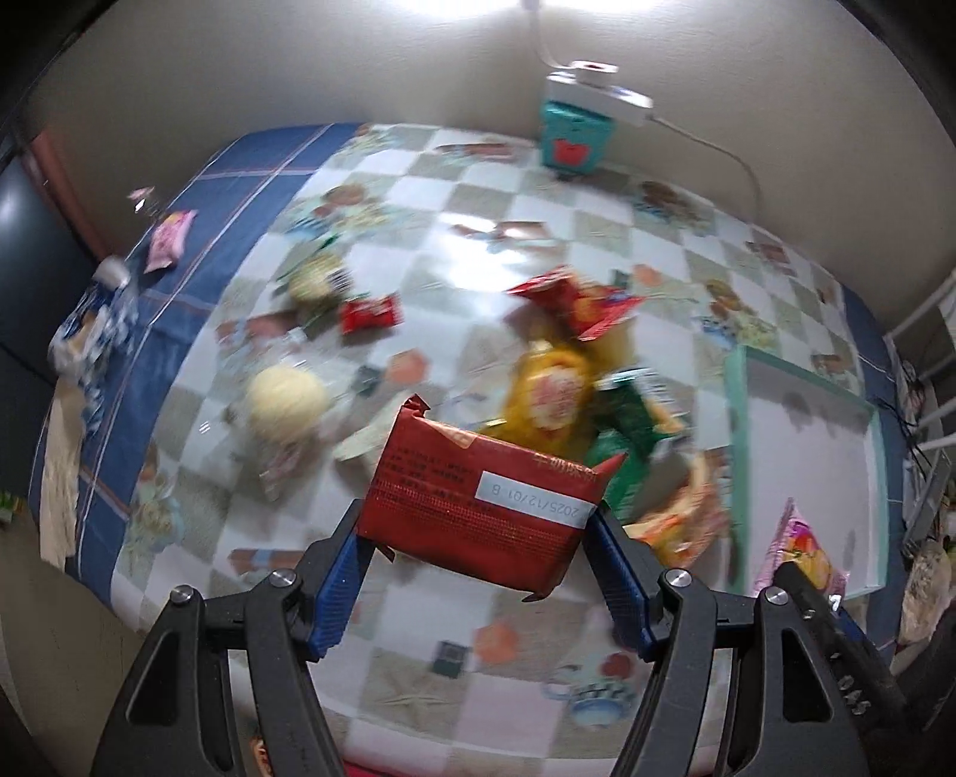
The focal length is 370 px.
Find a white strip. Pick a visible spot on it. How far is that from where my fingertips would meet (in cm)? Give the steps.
Where the fingertips would meet: pixel (475, 506), depth ≈ 13.1 cm
White strip: pixel (496, 489), depth ≈ 9.9 cm
Forward = object depth − fingertip depth = 9.9 − 13.1 = -3.2 cm
Right of the fingertips ≈ 0.6 cm
Down from the fingertips ≈ -1.3 cm
Total distance = √(forward² + right² + down²) = √((-3.2)² + 0.6² + (-1.3)²) = 3.5 cm
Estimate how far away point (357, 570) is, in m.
0.090
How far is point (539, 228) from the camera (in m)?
0.331
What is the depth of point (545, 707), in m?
0.183
